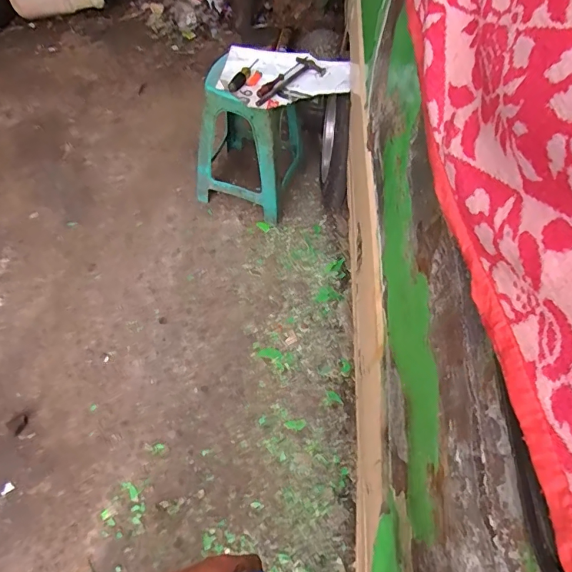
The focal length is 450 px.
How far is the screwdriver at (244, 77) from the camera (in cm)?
135.3
